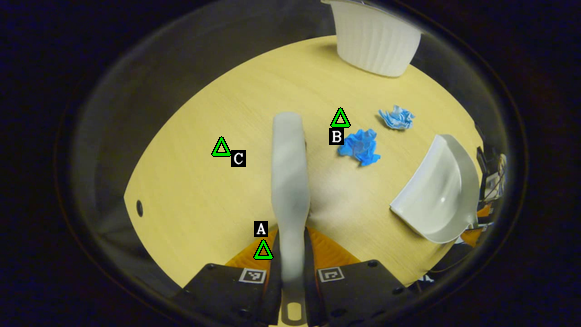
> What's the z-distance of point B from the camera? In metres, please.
0.197 m.
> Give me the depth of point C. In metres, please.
0.207 m.
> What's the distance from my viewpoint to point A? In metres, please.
0.101 m.
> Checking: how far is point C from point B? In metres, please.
0.190 m.
